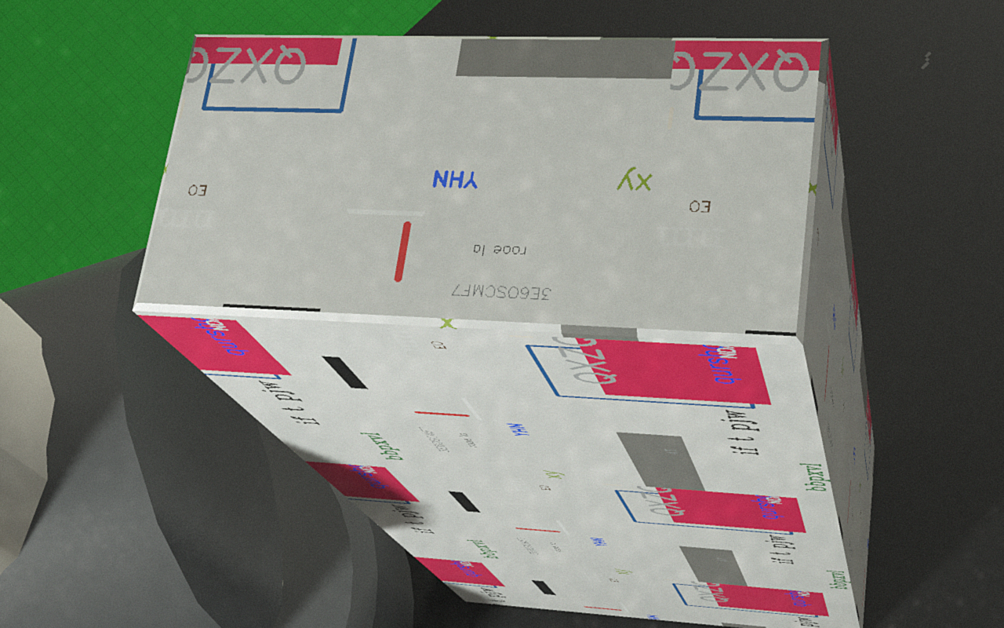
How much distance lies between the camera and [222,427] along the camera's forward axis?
0.31m

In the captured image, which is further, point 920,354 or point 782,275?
point 920,354

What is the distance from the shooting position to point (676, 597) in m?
0.34

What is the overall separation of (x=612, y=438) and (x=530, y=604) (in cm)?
13.4

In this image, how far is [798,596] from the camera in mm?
327

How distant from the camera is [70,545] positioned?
262 mm

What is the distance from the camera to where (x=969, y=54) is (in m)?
0.40

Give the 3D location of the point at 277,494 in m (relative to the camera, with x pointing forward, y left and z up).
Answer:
(0.361, 0.047, -0.037)

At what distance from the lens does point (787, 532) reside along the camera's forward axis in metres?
0.28

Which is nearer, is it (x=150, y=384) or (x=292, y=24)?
(x=150, y=384)

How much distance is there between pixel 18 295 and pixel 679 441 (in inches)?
4.55

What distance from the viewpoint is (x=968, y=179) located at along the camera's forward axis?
0.39 m

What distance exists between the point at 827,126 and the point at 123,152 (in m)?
1.13

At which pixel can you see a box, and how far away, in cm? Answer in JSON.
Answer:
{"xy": [540, 307], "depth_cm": 20.8}

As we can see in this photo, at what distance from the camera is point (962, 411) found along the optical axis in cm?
37.0

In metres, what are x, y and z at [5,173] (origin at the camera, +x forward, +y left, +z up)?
(1.313, 0.374, 0.105)

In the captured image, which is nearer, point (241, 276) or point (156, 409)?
point (241, 276)

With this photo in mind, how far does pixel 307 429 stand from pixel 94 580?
4.0 cm
